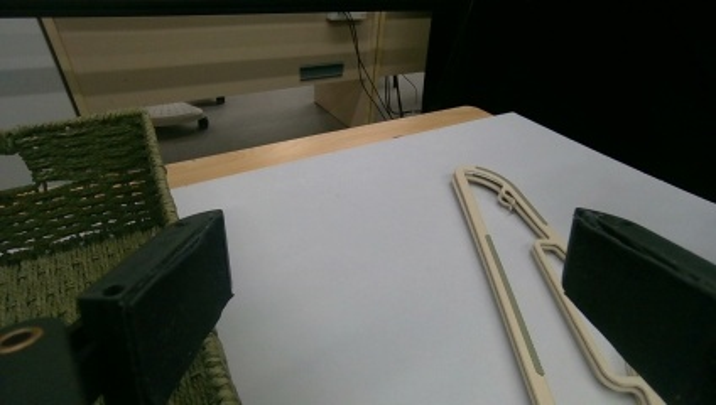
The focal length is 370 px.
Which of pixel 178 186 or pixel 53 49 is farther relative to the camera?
pixel 53 49

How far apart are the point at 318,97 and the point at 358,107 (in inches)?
17.01

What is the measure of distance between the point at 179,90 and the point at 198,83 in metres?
0.070

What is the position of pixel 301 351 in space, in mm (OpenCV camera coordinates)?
(-42, 110, 270)

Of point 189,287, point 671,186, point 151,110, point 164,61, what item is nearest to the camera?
point 189,287

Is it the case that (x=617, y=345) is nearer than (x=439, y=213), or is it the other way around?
(x=617, y=345)

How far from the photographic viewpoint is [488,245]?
371 mm

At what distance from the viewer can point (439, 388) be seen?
255mm

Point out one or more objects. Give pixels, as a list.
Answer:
- hanger [500,282]

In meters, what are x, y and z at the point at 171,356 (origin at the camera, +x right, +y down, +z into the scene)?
(-0.035, 0.029, 0.067)

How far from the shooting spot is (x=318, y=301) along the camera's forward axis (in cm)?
30.9

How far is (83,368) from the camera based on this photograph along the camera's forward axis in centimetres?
5.4

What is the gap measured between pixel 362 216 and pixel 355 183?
2.69 inches

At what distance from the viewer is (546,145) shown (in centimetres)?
59.5

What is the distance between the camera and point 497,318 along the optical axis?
30.9 cm

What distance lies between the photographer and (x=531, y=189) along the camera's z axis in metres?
0.482

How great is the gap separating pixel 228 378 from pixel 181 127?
6.501ft

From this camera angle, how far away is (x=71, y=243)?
328 millimetres
